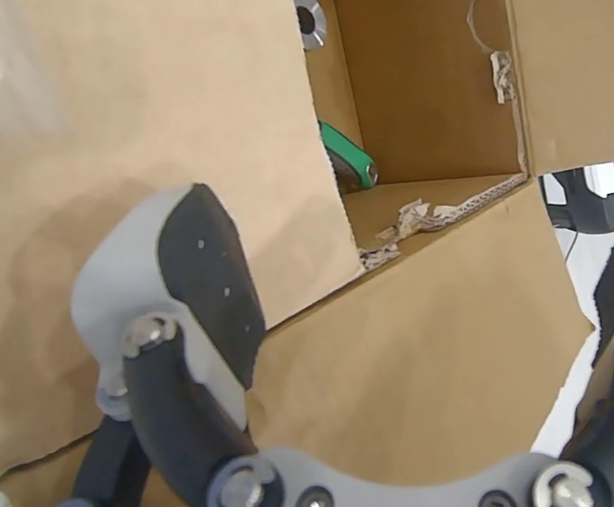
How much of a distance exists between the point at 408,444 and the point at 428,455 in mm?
13

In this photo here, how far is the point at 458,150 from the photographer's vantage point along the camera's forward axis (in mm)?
319

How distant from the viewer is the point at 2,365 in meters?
0.109

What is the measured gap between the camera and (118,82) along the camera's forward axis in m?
0.118

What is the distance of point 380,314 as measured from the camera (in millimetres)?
177

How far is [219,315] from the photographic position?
109 mm

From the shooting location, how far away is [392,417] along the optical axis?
174mm

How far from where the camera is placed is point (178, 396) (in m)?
0.082

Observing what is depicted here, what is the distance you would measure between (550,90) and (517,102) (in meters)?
0.025

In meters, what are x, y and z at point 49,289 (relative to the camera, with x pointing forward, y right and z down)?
(0.114, -0.059, 0.008)

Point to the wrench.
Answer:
(348, 157)

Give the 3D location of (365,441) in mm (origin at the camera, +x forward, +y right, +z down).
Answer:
(165, 22, 69)

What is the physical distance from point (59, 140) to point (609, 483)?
12.9 cm

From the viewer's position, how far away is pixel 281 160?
152 millimetres

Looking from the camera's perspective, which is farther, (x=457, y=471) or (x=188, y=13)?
(x=457, y=471)

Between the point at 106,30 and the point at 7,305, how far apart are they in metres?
0.069

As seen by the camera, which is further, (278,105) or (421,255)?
(421,255)

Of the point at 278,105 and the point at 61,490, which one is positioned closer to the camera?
the point at 61,490

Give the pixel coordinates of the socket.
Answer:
(309,18)
